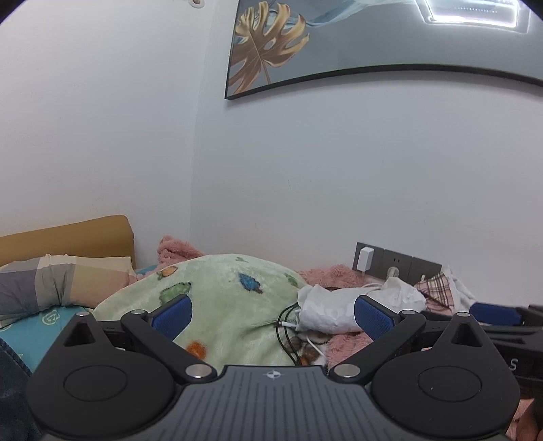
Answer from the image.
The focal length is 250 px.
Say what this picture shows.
A black robotic gripper is in front of a bed-like area with a pale green blanket, other rumpled fabrics and some cables, against a plain light wall.
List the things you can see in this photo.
A black two-fingered gripper, a pale green patterned blanket, a striped pillow, a teal sheet, white and pink fabric, dark cables, a white plug-like item, a brown padded panel and a picture on the wall.
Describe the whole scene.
The black fingers of a gripper stretch across the bottom of the view, in front of a heap of soft fabrics that includes a large pale green patterned blanket. A striped pillow rests on teal fabric at the left by a brown padded panel, while cables, white cloth and pink fabric lie to the right. Behind them is a plain pale wall with a picture of a tan, frond-like shape hanging high up.
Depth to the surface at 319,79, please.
69.0 cm
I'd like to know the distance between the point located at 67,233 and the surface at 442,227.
133.1 cm
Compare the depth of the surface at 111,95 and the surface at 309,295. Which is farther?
the surface at 111,95
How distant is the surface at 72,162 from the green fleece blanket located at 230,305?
100.9 cm
